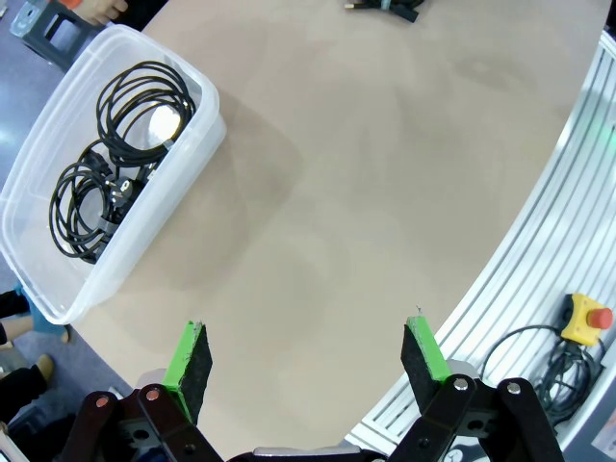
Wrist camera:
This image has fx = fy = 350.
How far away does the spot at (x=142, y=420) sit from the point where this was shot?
84 millimeters.
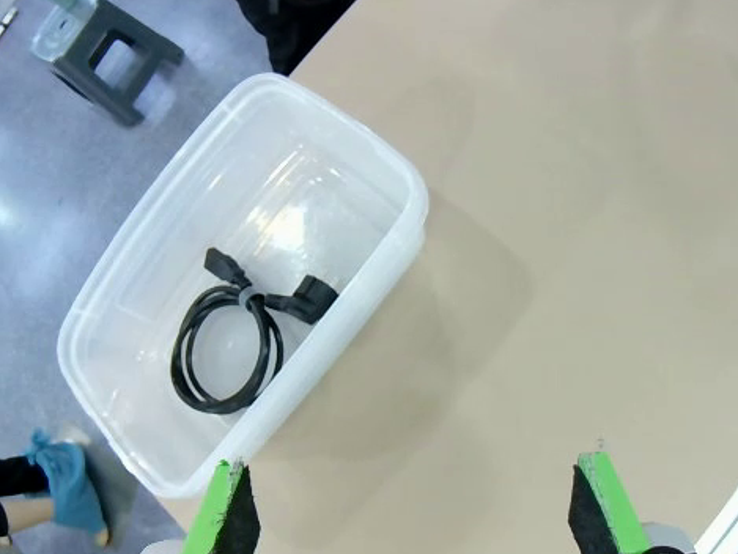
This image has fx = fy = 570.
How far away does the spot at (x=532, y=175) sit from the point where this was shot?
502 millimeters.
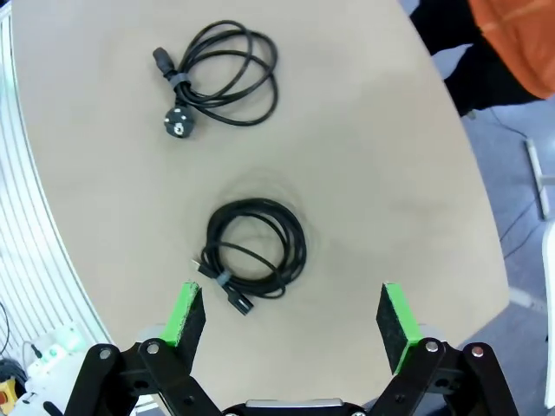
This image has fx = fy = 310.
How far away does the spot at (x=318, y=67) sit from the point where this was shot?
391 millimeters.
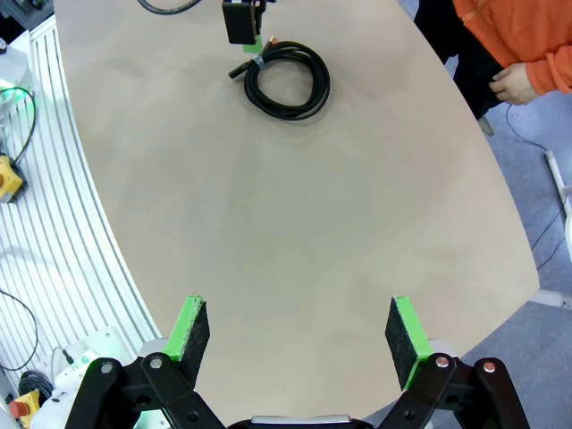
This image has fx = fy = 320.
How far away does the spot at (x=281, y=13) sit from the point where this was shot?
467 millimeters.
